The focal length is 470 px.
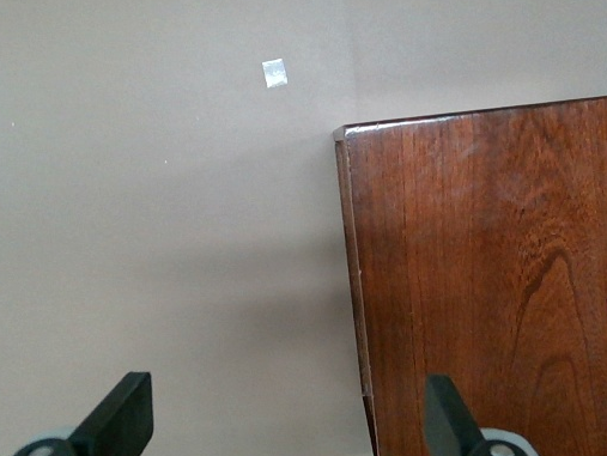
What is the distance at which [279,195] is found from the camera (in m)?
0.56

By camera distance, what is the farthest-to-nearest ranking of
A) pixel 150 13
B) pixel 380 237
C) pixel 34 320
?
pixel 34 320 > pixel 150 13 > pixel 380 237

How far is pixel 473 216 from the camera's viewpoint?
13.86 inches

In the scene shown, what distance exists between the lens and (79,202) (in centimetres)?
56.5

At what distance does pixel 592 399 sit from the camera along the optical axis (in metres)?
0.38

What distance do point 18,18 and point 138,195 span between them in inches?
9.45

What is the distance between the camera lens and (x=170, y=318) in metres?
0.59

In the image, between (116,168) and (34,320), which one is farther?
(34,320)

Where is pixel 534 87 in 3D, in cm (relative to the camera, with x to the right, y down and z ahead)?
(27.4, -16.6, 53.2)

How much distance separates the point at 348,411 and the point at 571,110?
44.9cm

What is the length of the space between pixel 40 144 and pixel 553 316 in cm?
57.2

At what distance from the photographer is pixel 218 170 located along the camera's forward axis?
55.6 cm

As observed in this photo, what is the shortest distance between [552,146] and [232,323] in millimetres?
414

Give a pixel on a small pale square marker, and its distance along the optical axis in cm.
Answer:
[275, 74], 53.5 cm

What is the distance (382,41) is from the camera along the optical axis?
0.53 meters

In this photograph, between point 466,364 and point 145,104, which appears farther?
point 145,104

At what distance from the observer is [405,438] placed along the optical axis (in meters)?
0.39

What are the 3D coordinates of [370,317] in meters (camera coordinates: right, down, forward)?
(0.053, 0.070, 0.368)
